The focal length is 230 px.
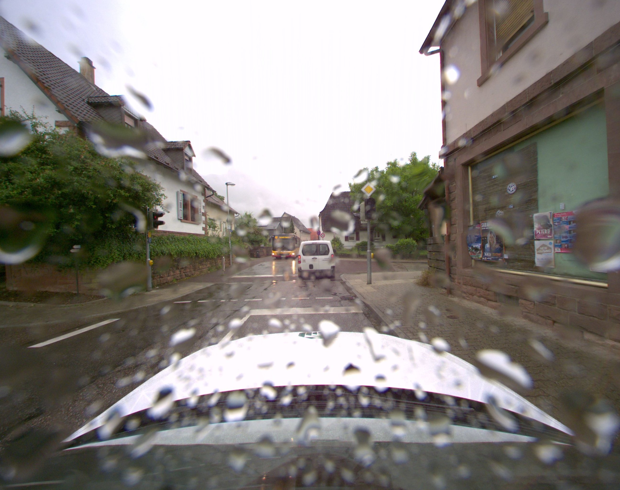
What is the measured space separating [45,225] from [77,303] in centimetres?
223

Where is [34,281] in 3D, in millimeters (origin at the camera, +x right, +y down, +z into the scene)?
(-8797, 1191, 7294)

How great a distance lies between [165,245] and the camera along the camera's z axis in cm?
1042

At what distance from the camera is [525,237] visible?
405cm

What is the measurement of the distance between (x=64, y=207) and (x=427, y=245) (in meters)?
11.3

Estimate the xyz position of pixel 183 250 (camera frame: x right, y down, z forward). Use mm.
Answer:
(-6558, 321, 11635)

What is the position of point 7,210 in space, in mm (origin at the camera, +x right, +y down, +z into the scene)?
(-7301, -785, 5516)

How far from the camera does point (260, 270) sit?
1429 centimetres

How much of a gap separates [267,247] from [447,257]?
30947 mm

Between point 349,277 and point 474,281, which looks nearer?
point 474,281

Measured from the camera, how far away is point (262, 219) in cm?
6527

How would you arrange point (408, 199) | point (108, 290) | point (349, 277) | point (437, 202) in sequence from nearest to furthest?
point (437, 202)
point (108, 290)
point (349, 277)
point (408, 199)

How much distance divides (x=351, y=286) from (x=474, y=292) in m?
4.06

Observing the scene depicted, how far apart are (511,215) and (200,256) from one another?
537 inches

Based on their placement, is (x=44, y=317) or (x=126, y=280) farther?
(x=126, y=280)

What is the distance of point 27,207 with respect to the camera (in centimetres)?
560

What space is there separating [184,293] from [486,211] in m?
9.23

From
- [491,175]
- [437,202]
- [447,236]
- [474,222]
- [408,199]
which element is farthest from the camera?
[408,199]

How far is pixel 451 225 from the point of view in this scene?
19.0ft

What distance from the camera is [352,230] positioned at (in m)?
32.7

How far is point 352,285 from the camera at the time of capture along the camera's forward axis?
8.73 m

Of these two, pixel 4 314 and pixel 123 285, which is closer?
pixel 4 314

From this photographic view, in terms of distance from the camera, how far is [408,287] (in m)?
7.31
